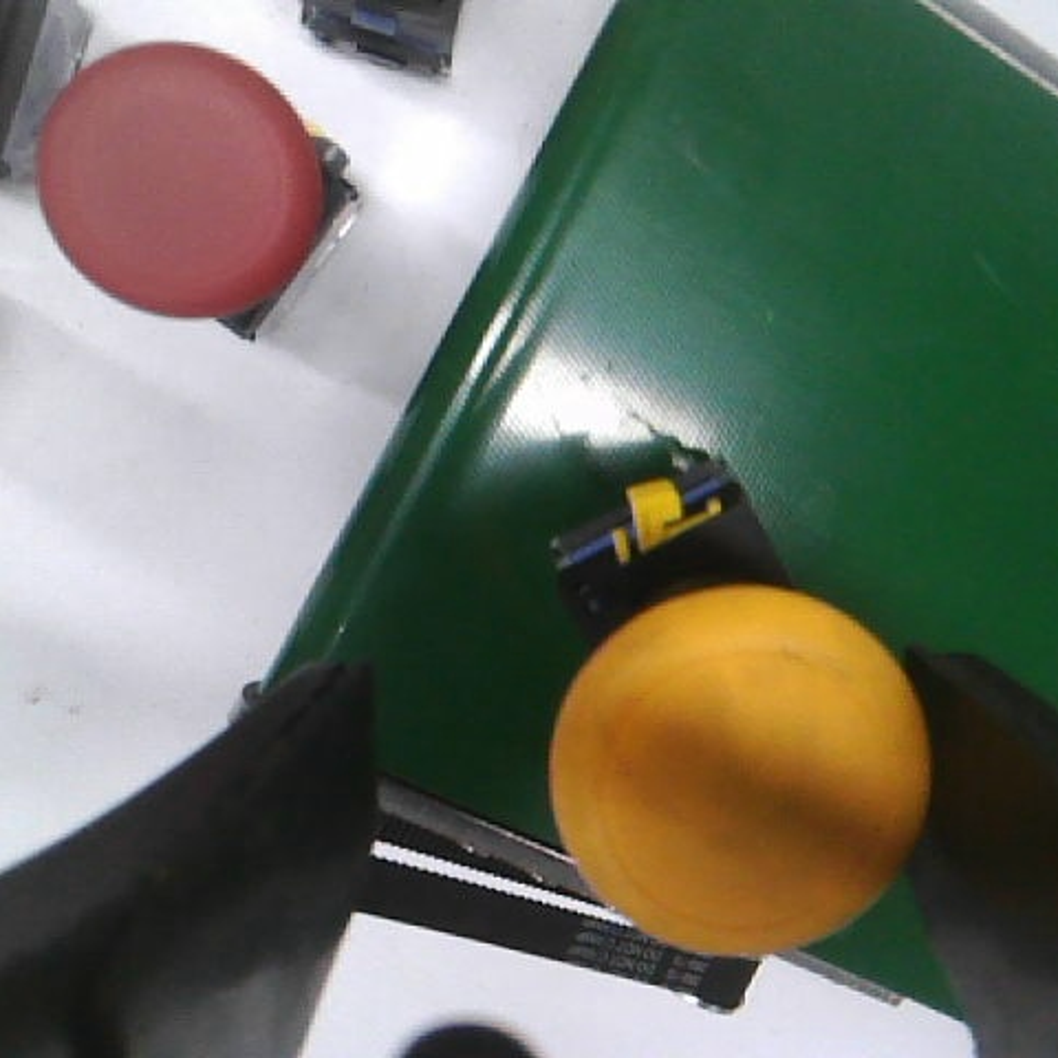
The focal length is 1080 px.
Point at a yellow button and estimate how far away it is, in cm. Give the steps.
Location: (743, 770)
Edge pixels: (552, 770), (929, 770)
Apparent size = 929 - 552 = 377 px
True size ≈ 3.8 cm
Distance = focal length * true size / apparent size = 1080 * 3.8 / 377 = 10.9 cm
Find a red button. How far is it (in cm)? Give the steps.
Location: (179, 166)
Edge pixels: (179, 45), (179, 316)
Apparent size = 316 - 45 = 271 px
True size ≈ 3.8 cm
Distance = focal length * true size / apparent size = 1080 * 3.8 / 271 = 15.1 cm
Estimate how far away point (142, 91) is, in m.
0.15
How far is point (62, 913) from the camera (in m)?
0.07
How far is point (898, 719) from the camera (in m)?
0.11
